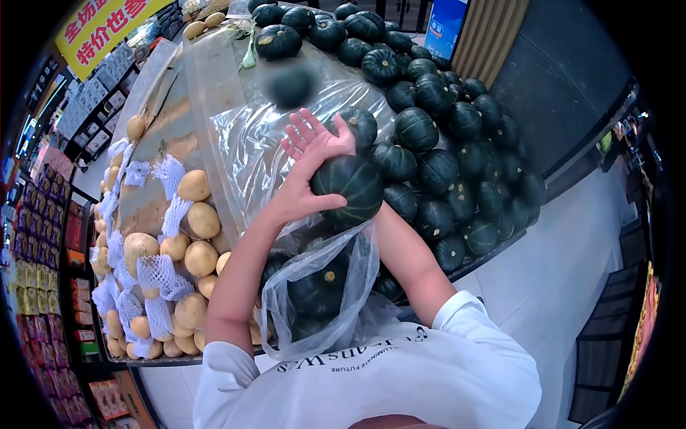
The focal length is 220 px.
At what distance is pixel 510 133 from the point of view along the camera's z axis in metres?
0.400

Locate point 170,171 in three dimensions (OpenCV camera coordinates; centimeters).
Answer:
(-35.1, -11.9, 37.4)

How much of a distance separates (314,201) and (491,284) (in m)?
1.520

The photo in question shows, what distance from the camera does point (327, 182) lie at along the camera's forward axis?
0.883 ft

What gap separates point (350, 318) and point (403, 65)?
1.952 ft

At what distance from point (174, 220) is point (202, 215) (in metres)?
0.063

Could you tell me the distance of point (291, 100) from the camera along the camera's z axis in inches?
15.46

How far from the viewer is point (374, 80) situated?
40.7 cm

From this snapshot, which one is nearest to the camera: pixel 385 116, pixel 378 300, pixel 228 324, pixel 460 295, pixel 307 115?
pixel 460 295

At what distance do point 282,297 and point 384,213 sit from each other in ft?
0.663

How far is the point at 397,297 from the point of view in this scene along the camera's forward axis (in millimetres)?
396

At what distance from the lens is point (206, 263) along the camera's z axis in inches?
14.80

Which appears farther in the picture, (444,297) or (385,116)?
(385,116)

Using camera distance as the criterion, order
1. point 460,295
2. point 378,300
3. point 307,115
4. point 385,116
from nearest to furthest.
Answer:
point 460,295 → point 307,115 → point 378,300 → point 385,116

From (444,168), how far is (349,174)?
0.210 m

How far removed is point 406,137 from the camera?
0.366 metres

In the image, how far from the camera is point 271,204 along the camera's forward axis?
0.296 metres

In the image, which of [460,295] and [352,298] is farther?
[352,298]

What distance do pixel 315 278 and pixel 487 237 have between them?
39.0 centimetres

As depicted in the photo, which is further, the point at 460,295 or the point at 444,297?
the point at 444,297

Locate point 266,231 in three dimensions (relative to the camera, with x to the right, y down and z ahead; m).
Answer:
(-0.091, 0.008, 0.297)

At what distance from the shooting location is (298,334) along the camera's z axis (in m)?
0.318

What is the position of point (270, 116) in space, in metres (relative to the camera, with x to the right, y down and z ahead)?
(-0.126, -0.226, 0.398)
